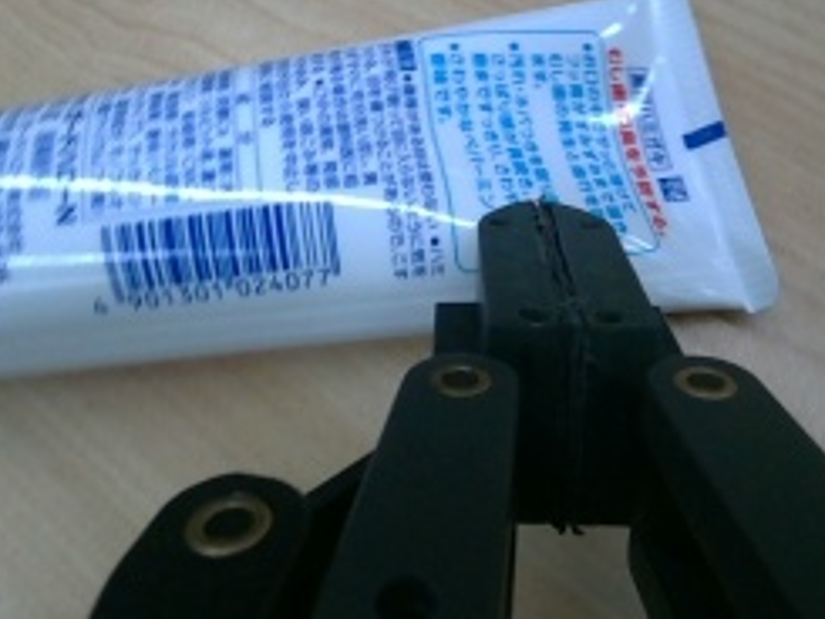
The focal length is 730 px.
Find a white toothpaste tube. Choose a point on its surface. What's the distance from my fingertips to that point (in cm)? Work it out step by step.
Where the fingertips would meet: at (534, 257), depth ≈ 11.2 cm
White toothpaste tube: at (227, 210), depth ≈ 11.2 cm
Ahead = object depth - fingertip depth = 11.2 - 11.2 = 0.0 cm
Right of the fingertips ≈ -4.7 cm
Down from the fingertips ≈ -0.7 cm
Distance = sqrt(ahead^2 + right^2 + down^2) = sqrt(0.0^2 + (-4.7)^2 + (-0.7)^2) = 4.8 cm
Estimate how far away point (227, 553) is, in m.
0.05
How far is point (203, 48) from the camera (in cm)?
14.7
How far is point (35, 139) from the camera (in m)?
0.11
